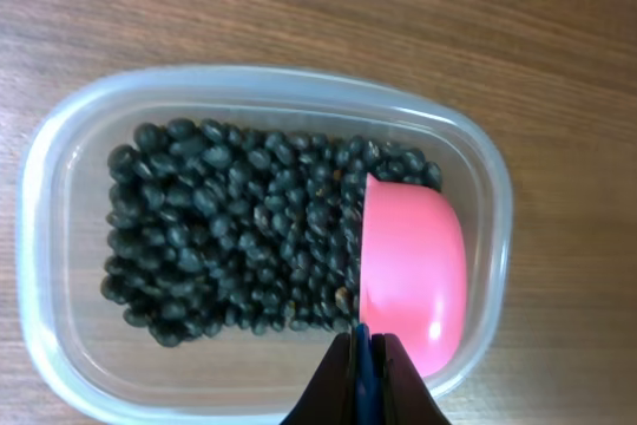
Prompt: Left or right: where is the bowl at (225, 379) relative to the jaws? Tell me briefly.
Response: Confirmed: left.

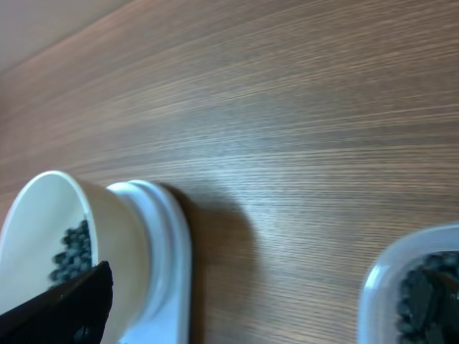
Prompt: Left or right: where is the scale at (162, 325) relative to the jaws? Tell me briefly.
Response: Confirmed: left.

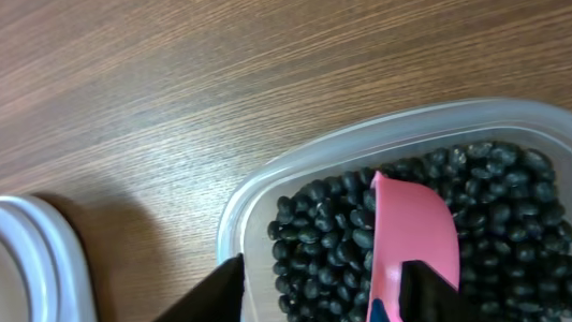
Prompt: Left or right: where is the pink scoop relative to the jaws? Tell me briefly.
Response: Confirmed: right.

